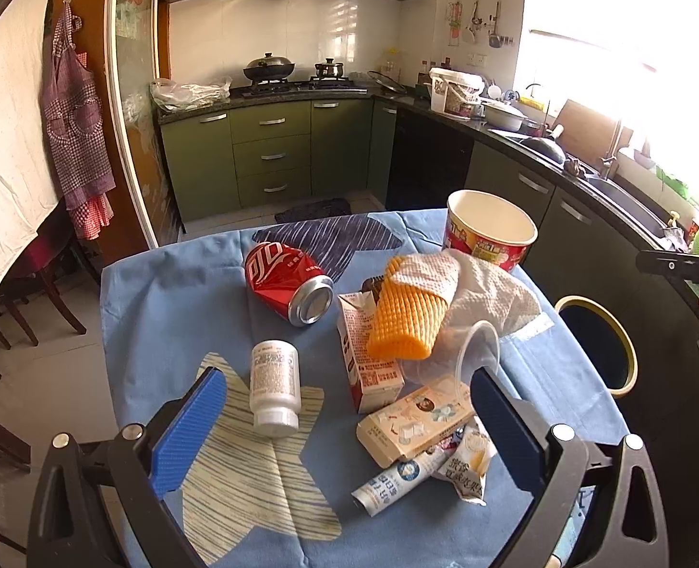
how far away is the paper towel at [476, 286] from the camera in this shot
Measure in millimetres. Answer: 285mm
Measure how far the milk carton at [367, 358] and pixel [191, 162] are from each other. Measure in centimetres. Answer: 166.4cm
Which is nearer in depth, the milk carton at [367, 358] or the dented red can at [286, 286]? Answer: the milk carton
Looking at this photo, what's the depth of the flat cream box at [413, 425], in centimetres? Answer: 23.2cm
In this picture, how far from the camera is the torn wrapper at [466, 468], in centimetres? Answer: 19.5cm
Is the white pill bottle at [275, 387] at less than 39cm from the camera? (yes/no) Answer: yes
